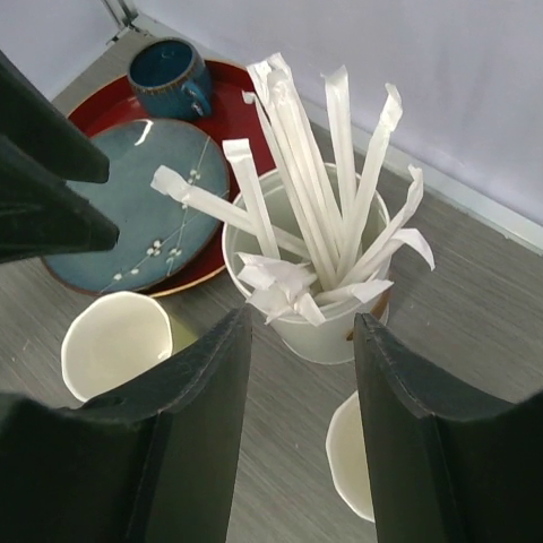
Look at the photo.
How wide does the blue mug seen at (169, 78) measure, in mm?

88 millimeters.

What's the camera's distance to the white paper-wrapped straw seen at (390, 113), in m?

0.232 meters.

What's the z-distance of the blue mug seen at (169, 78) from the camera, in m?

0.507 meters.

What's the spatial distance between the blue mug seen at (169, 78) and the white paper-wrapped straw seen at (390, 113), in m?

0.369 meters.

